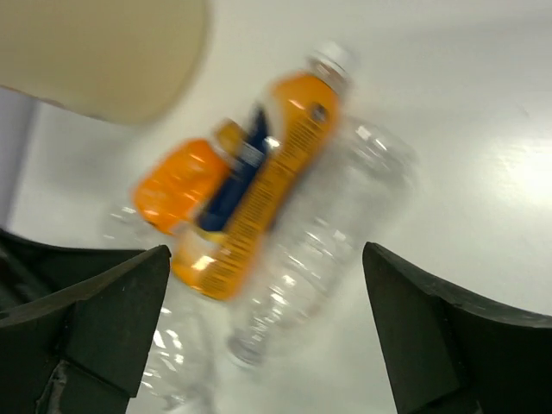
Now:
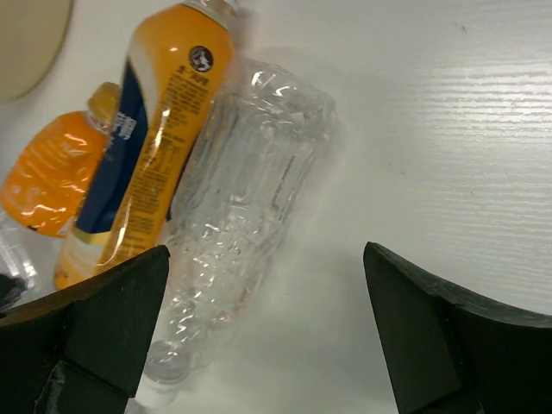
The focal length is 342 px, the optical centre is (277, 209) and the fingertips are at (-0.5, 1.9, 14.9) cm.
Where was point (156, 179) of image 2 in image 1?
[265, 197]
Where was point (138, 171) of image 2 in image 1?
[254, 189]
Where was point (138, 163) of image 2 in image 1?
[252, 182]
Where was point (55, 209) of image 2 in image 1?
[172, 211]
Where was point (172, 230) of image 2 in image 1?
[271, 239]
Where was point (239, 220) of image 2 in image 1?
[324, 238]
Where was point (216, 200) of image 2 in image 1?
[308, 220]
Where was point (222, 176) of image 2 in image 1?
[317, 202]
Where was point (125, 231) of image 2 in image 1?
[235, 234]
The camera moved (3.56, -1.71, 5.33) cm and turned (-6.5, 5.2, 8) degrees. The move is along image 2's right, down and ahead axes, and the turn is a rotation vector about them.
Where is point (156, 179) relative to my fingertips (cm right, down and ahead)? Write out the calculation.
In image 1: (265, 197)
Lens distortion: small
Corrected for the turn = (265, 197) rotated by (6.5, -5.2, -8) degrees = (229, 162)
Shift in x = 229 - 156 = 73 px
Pixels from centre = 229 - 277 = -48 px
Depth = (focal length * move right - pixels from centre * move ahead) / shift = (342 * 3.56 - (-48) * 5.33) / 73 = (1217.52 - (-255.84)) / 73 = 1473.36 / 73 = 20.2 cm
Right of the camera = (x - centre x) * depth / focal length = (156 - 277) * 20.2 / 342 = -7.1 cm
Down from the camera = (y - centre y) * depth / focal length = (179 - 209) * 20.2 / 342 = -1.8 cm
Offset = (right, down, depth) - fingertips = (-7.1, -1.8, 20.2) - (-0.5, 1.9, 14.9) = (-6.6, -3.7, 5.3) cm
If I closed now, would that point be between the fingertips? no
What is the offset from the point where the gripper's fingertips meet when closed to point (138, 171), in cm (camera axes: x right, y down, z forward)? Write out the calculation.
In image 1: (254, 189)
Lens distortion: small
Corrected for the turn = (254, 189) rotated by (6.5, -5.2, -8) degrees = (217, 155)
Shift in x = 217 - 138 = 79 px
Pixels from centre = 217 - 277 = -60 px
Depth = (focal length * move right - pixels from centre * move ahead) / shift = (342 * 3.56 - (-60) * 5.33) / 79 = (1217.52 - (-319.8)) / 79 = 1537.32 / 79 = 19.5 cm
Right of the camera = (x - centre x) * depth / focal length = (138 - 277) * 19.5 / 342 = -7.9 cm
Down from the camera = (y - centre y) * depth / focal length = (171 - 209) * 19.5 / 342 = -2.2 cm
Offset = (right, down, depth) - fingertips = (-7.9, -2.2, 19.5) - (-0.5, 1.9, 14.9) = (-7.4, -4.1, 4.6) cm
If I closed now, would that point be between the fingertips? no
